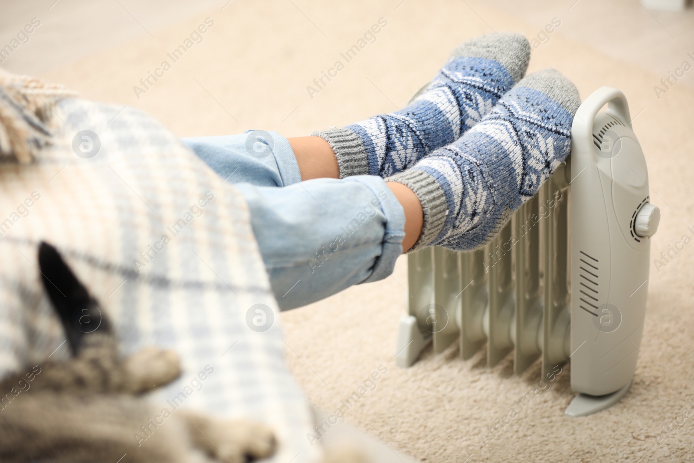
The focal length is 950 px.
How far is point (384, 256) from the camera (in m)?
0.884
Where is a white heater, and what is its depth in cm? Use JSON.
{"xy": [554, 270], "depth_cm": 111.3}
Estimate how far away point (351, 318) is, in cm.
136.9
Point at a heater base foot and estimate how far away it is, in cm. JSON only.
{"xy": [595, 402], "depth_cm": 115.3}
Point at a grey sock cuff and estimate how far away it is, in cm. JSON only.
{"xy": [427, 202], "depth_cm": 91.5}
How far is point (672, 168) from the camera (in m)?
1.530
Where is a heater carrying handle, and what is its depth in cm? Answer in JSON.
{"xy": [595, 107], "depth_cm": 101.1}
